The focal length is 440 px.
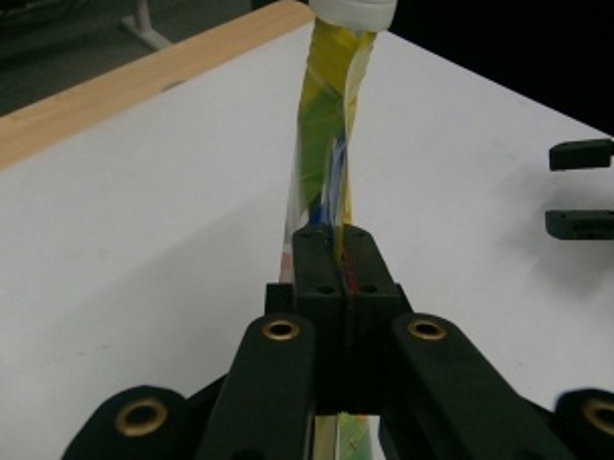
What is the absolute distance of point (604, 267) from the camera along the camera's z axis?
13.29 inches

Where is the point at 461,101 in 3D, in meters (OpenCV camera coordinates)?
(0.155, -0.129, 0.450)

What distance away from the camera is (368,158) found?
38.2 cm

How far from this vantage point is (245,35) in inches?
20.37

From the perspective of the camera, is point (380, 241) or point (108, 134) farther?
point (108, 134)

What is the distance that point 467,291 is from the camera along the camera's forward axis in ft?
1.017

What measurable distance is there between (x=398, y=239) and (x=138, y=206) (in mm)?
197

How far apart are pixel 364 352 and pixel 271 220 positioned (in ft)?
0.821

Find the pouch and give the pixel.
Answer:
[322,142]

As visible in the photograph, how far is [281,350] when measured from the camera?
6.7 cm

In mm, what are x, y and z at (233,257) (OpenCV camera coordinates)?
(-52, 19, 305)

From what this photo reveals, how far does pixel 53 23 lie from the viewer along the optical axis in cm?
162.2

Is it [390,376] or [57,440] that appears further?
[57,440]

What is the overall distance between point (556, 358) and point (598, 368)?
0.026 m

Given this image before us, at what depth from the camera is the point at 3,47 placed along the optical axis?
1491 millimetres

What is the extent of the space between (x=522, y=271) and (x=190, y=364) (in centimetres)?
24.2

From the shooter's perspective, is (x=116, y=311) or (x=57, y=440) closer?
(x=57, y=440)

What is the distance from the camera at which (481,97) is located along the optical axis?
0.459m
